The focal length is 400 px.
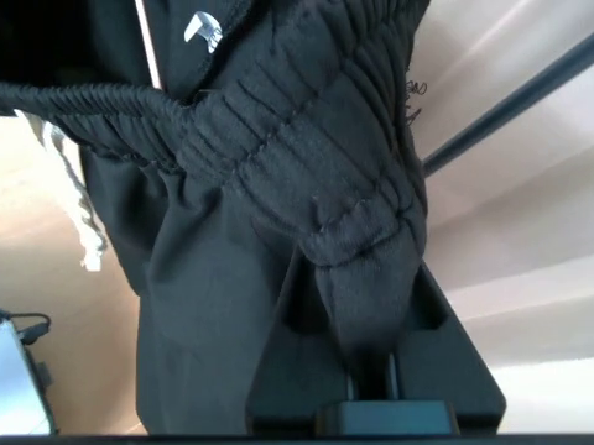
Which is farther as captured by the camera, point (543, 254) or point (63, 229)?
point (63, 229)

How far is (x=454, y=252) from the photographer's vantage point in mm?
765

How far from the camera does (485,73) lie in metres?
0.594

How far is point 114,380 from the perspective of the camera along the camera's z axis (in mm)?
1012

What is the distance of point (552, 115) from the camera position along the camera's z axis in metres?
0.522

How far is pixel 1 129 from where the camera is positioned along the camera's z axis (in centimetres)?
112.6

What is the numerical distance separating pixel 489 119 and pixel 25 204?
1.151 m

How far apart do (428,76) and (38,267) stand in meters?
1.024

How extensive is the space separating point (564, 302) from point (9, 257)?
121.3 centimetres

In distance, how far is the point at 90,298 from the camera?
106.0cm

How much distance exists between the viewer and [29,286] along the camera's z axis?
101.5 cm

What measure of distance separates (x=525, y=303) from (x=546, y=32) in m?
0.429

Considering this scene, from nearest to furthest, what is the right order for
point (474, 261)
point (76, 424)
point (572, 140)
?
point (572, 140) < point (474, 261) < point (76, 424)

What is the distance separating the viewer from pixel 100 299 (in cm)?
106.8

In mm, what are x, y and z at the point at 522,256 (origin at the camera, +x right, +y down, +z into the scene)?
(374, 56, 637)

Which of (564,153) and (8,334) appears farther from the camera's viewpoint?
(8,334)

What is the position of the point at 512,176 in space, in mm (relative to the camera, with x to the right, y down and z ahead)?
(345, -74, 615)

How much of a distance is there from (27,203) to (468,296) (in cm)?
111.5

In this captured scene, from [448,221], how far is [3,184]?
1.117 metres

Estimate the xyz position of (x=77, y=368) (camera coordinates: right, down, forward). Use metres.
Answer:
(-0.532, 0.357, 0.989)

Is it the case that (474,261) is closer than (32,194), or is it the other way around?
(474,261)

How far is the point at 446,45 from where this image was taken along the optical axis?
62.8 cm

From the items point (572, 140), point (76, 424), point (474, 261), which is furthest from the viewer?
point (76, 424)
